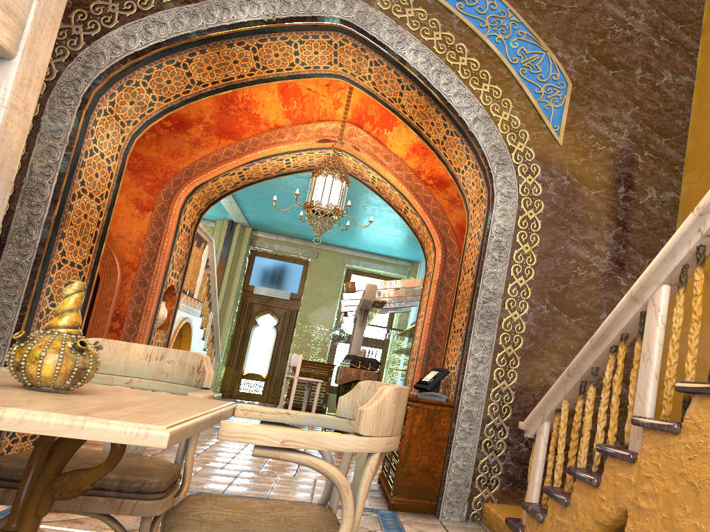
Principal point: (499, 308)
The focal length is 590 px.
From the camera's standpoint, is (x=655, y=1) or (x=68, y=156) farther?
(x=655, y=1)

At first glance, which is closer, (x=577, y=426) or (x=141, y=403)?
(x=141, y=403)

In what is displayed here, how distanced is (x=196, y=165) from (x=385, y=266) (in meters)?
8.37

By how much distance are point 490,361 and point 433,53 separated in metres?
3.02

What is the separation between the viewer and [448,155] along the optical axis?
6582 millimetres

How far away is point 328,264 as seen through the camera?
16028 mm

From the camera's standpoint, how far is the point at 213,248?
10.4 metres

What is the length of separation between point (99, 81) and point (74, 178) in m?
0.84

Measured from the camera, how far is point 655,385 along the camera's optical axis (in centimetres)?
319

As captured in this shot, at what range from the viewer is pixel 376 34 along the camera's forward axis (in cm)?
556

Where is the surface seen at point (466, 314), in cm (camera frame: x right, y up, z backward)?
(-30, -7, -588)

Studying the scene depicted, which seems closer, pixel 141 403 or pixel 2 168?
pixel 141 403

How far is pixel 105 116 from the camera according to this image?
17.4 feet

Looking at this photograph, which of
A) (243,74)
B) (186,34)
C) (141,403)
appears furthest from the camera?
(243,74)

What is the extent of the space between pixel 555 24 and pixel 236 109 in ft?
15.5

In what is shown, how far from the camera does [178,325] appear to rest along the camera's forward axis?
9177 millimetres

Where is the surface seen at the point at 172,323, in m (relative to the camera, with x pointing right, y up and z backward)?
(-4.84, -0.23, -8.83)

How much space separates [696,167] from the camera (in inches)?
244

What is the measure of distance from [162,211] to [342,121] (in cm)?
270

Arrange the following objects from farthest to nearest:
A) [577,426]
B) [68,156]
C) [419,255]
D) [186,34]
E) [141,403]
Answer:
[419,255], [186,34], [68,156], [577,426], [141,403]

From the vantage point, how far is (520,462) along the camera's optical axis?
5.66 meters

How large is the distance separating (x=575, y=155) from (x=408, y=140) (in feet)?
11.6

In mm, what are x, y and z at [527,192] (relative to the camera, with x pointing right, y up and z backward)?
(287, 1159, -5928)
